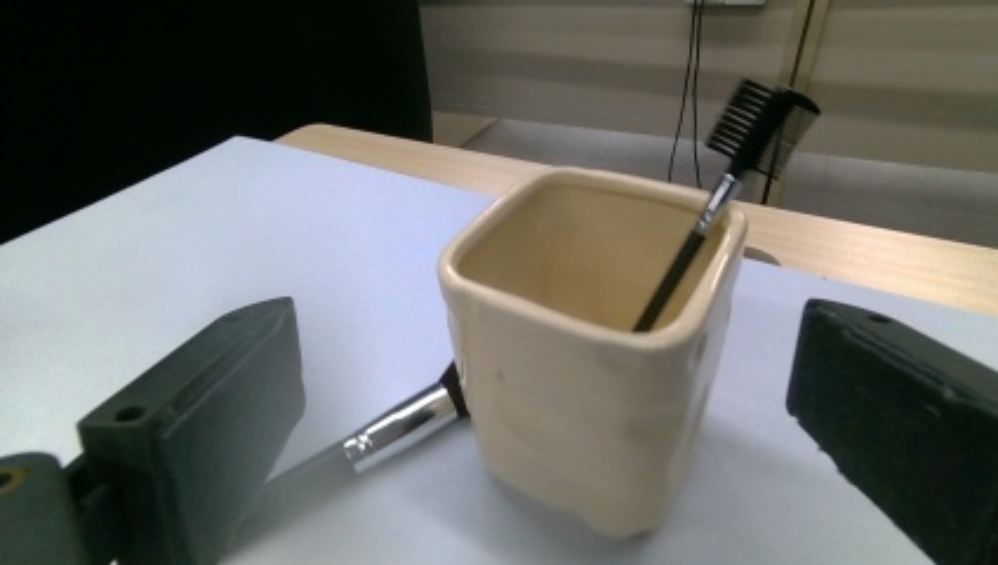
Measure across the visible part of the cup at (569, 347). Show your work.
True span: about 12.8 cm
Edge pixels: (532, 498), (613, 174)
Span in pixels = sqrt((613 - 532)^2 + (498 - 174)^2) = 334 px
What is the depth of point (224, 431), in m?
0.067
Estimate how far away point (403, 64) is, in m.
1.270
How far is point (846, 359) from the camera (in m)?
0.076
